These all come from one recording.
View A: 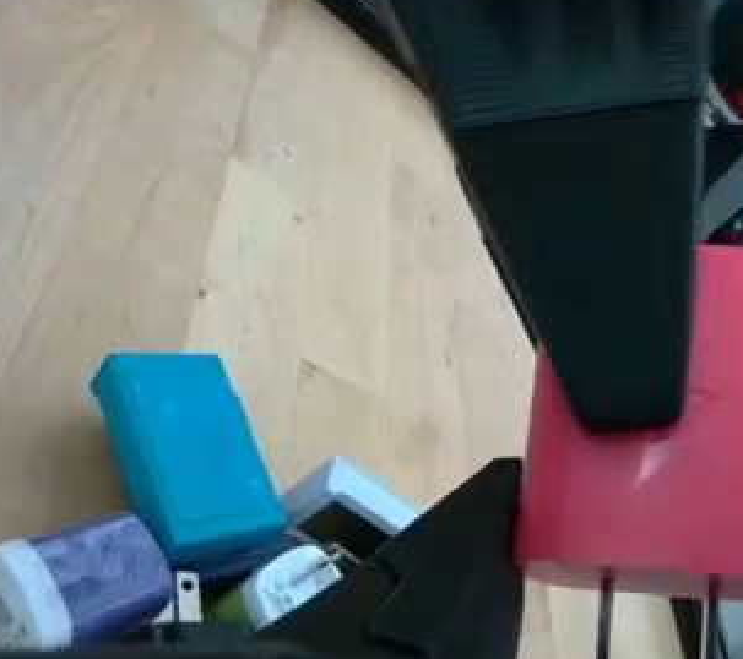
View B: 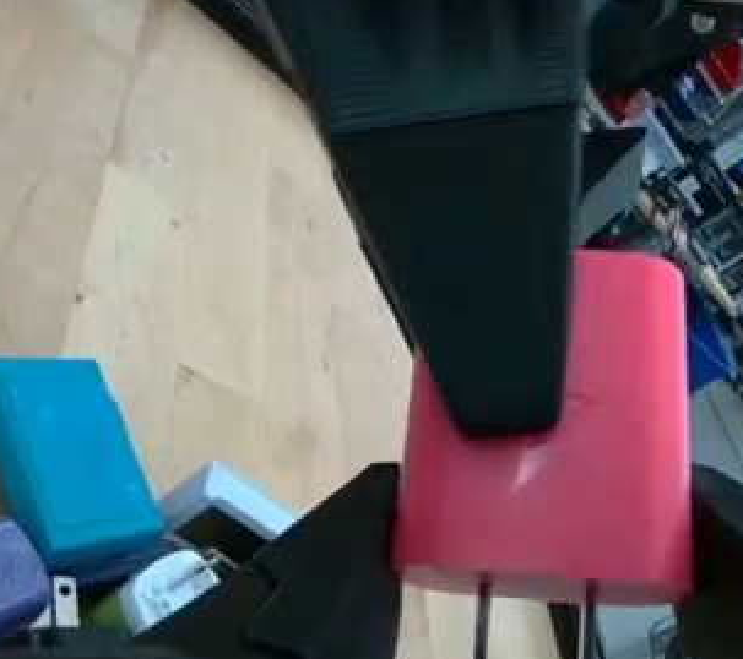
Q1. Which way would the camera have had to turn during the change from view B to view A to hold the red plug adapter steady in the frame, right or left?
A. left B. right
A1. B

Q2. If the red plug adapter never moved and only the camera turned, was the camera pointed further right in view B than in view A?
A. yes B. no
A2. A

